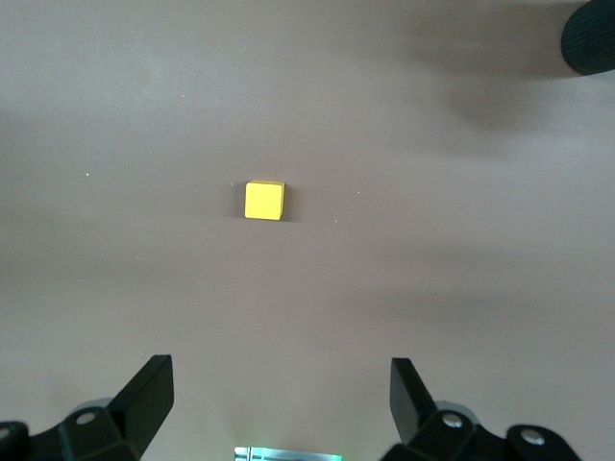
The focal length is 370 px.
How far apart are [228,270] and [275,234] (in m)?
0.097

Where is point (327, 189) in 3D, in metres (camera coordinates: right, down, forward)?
(0.026, -0.064, 0.565)

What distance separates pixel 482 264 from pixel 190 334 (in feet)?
1.615

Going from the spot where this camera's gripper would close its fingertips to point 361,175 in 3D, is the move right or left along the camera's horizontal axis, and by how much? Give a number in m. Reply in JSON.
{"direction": "right", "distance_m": 0.089}

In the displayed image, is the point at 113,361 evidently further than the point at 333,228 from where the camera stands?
Yes

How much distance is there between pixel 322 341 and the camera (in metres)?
0.624

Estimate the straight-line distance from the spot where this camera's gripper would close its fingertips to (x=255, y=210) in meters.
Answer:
0.374

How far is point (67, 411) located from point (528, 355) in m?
0.816

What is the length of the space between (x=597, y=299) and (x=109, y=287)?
79.8 centimetres

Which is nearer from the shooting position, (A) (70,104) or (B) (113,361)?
(A) (70,104)

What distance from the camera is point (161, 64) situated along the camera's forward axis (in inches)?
20.75

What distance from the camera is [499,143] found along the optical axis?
546mm

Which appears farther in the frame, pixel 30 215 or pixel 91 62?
pixel 30 215

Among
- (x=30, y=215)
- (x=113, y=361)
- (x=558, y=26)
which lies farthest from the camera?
(x=113, y=361)

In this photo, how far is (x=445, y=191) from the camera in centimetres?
56.3

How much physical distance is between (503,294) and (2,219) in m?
0.809

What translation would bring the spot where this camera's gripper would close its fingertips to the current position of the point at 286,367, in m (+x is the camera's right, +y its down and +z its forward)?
(-0.029, 0.172, 0.472)

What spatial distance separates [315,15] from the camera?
510 millimetres

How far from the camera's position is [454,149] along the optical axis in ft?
1.801

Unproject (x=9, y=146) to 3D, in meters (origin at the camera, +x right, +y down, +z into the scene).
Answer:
(-0.454, -0.129, 0.556)

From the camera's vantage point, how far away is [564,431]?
65.8 centimetres

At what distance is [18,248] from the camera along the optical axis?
1.944 ft

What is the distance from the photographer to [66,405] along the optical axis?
66.0cm

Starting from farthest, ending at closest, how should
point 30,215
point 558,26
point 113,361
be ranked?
point 113,361 > point 30,215 > point 558,26

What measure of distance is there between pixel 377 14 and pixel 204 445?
2.514ft

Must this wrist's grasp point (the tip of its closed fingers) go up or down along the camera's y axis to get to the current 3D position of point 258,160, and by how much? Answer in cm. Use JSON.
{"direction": "up", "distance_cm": 16.6}

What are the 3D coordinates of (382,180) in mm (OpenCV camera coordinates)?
(110, -78, 561)
